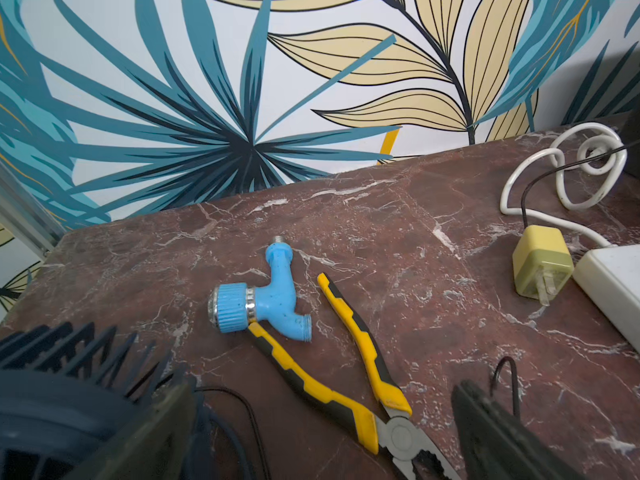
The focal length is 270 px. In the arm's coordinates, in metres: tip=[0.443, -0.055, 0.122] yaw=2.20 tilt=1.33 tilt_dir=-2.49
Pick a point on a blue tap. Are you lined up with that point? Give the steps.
Blue tap: at (267, 299)
Going straight down, the gripper lands at: (336, 468)
Error right in the image ≈ -0.052 m
Error up in the image ≈ 0.101 m
Image right, in the arm's axes = (cos(yaw), sin(yaw)) = (cos(2.20), sin(2.20)) = (-0.589, 0.808)
Image up, in the arm's axes = (-sin(yaw), cos(yaw)) = (-0.808, -0.589)
Move = error right × image right + error up × image up = -0.052 × (-0.589, 0.808) + 0.101 × (-0.808, -0.589) = (-0.051, -0.102) m
Target = tip + move = (0.443, -0.055) + (-0.051, -0.102) = (0.392, -0.157) m
Length of the move = √((-0.051)² + (-0.102)²) = 0.114 m
Lined up (within 0.02 m)? 0.114 ≥ 0.02, so no
